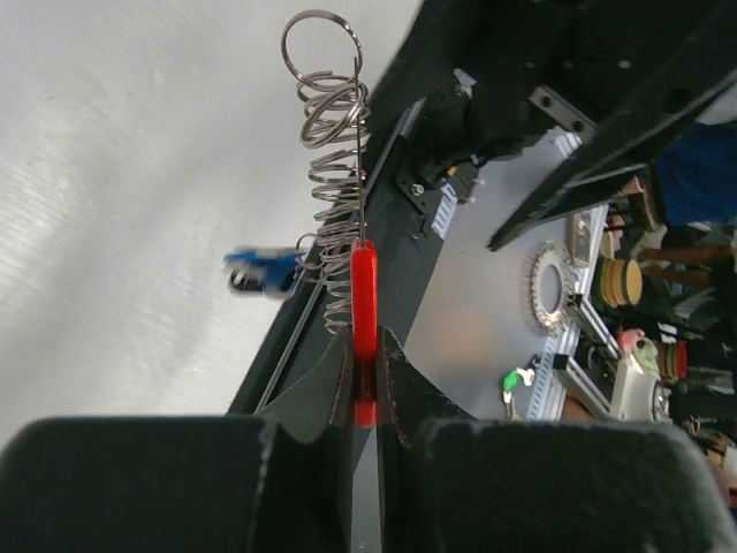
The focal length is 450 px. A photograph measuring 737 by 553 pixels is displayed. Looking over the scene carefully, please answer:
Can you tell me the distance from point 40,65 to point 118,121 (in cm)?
5.1

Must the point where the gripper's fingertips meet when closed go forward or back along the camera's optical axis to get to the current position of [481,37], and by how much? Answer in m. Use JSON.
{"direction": "forward", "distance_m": 0.076}

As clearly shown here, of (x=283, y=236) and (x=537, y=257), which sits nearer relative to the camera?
(x=283, y=236)

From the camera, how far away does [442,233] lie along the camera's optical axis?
57.8 centimetres

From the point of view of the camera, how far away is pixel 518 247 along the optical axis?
721mm

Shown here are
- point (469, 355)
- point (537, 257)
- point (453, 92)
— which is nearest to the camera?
point (453, 92)

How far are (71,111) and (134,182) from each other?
5.7 cm

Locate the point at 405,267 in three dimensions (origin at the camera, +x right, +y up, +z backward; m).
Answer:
(0.040, 0.018, -0.526)

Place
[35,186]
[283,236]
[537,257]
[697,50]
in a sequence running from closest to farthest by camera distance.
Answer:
[697,50]
[35,186]
[283,236]
[537,257]

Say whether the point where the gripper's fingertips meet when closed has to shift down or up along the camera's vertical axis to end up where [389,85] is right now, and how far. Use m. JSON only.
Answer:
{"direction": "up", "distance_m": 0.103}

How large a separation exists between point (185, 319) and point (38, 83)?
0.600ft

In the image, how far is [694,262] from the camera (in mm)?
2818

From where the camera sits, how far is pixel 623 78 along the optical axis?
200mm

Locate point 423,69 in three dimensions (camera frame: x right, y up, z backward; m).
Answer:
(0.024, 0.098, -0.205)

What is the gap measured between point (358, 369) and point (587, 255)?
885 mm

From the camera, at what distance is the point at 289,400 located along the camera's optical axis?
0.280 ft

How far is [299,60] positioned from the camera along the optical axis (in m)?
0.428

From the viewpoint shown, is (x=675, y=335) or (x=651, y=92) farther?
(x=675, y=335)

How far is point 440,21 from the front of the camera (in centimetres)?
18.8

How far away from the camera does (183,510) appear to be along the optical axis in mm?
30

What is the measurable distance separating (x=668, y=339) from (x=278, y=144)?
3.460 meters

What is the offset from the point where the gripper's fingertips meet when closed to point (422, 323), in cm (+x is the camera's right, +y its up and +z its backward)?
(6.3, -3.1, -40.0)

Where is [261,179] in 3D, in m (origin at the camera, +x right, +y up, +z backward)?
(-0.097, 0.093, -0.400)

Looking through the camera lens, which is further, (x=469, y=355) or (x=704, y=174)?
(x=704, y=174)

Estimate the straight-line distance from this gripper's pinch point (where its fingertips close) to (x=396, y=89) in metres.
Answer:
0.115

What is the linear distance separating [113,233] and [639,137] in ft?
1.049

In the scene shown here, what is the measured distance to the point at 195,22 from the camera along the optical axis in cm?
35.7
